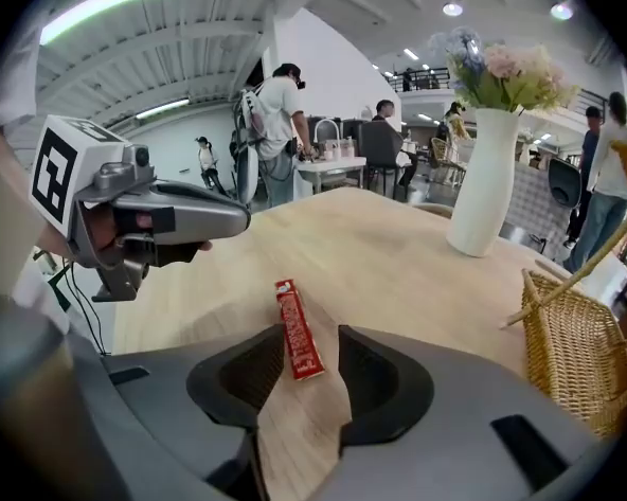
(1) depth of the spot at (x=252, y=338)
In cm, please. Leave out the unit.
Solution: 7.8
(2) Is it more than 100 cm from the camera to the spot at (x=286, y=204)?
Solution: No.
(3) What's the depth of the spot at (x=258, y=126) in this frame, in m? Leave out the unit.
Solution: 0.873
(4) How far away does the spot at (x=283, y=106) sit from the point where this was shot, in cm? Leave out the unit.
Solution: 87.4
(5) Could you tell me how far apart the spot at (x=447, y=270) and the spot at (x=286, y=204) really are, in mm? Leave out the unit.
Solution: 444
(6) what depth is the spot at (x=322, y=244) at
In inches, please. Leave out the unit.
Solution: 11.4
